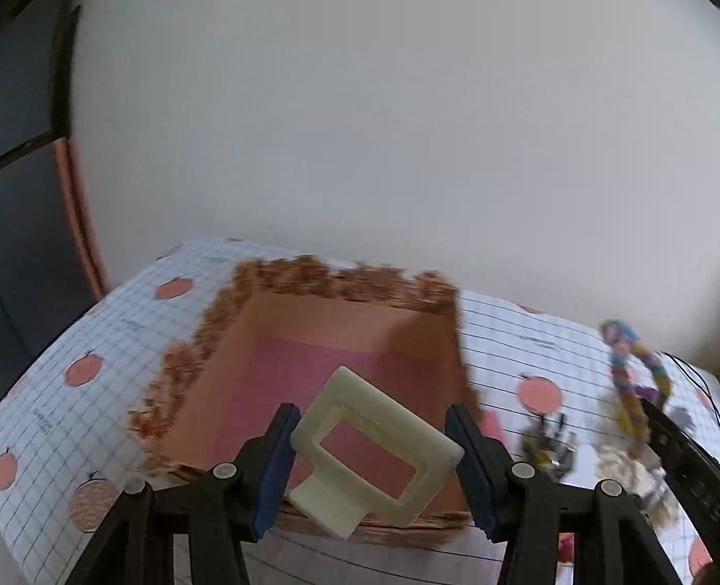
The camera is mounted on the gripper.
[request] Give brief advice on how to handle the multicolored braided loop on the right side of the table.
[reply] Grasp it gently by the braided loop.
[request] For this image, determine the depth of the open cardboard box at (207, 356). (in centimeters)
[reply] 26 centimetres
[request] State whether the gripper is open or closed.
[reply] The gripper is partly open, with its fingers closed around an object.
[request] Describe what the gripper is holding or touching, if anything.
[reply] The gripper is holding a cream-colored plastic object with a rectangular opening in it.
